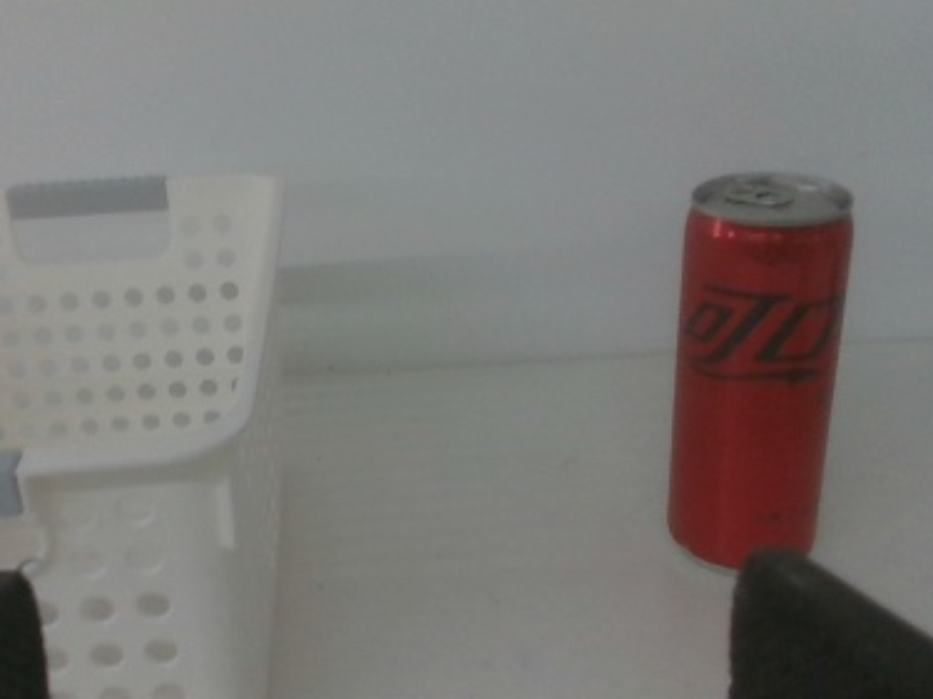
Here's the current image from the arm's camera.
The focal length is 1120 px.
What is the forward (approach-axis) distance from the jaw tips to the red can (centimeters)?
26.1 cm
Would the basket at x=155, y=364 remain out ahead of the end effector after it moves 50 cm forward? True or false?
false
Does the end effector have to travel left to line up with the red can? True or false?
false
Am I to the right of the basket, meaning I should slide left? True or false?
true
